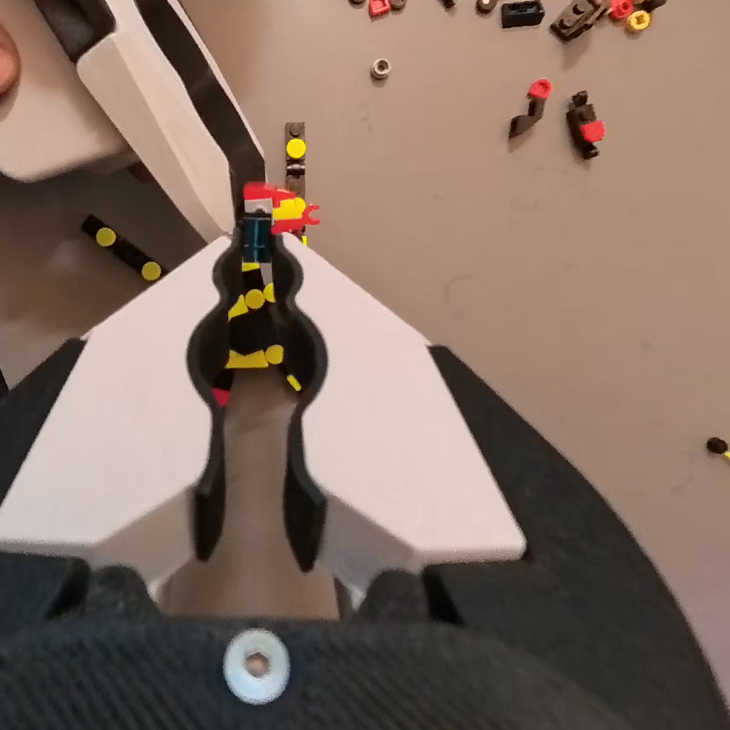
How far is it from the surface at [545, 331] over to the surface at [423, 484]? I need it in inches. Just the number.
8.0
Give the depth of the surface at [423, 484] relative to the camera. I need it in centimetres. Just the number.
7.7
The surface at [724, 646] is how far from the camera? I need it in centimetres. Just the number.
31.2
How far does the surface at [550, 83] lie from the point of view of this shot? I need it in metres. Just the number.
0.237
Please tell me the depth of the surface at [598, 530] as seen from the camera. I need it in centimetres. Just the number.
7.6
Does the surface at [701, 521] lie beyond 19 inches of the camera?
no
